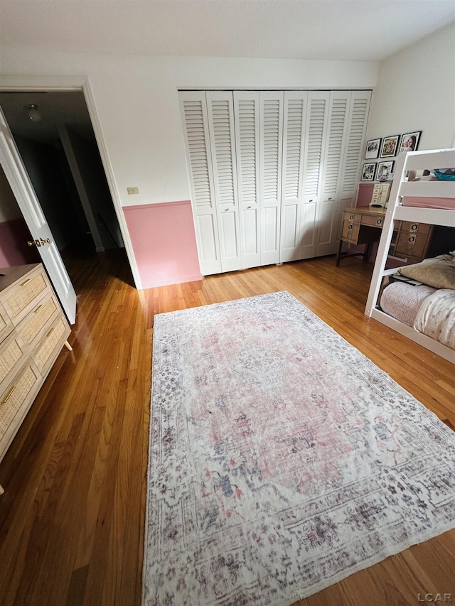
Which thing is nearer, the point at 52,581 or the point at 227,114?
the point at 52,581

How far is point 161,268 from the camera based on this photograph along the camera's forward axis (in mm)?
3064

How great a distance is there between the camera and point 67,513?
3.31 ft

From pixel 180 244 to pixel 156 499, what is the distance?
2.58 meters

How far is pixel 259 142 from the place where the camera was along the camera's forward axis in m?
2.84

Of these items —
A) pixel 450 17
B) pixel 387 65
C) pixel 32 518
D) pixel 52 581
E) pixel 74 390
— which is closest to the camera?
pixel 52 581

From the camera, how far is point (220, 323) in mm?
2234

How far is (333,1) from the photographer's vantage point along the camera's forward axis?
5.63 feet

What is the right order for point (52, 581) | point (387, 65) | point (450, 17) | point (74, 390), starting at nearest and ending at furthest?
1. point (52, 581)
2. point (74, 390)
3. point (450, 17)
4. point (387, 65)

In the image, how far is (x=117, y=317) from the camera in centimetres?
246

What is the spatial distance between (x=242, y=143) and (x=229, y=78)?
1.93 feet

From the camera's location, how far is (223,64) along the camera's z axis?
243 cm

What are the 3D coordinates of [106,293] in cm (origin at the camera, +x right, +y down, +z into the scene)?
(-157, -12, 302)

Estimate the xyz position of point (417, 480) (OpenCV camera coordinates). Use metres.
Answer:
(0.83, 0.78, 1.03)

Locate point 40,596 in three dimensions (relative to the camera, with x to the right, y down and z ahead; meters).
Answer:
(-0.64, 1.01, 0.80)

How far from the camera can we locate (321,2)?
171cm

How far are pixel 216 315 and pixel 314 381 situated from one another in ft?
3.75

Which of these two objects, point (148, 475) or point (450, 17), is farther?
point (450, 17)

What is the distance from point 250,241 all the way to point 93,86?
7.48ft

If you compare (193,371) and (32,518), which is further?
(193,371)

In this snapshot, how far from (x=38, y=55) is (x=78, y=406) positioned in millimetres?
2947

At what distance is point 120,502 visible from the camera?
1035 millimetres

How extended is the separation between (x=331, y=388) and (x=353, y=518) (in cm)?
66
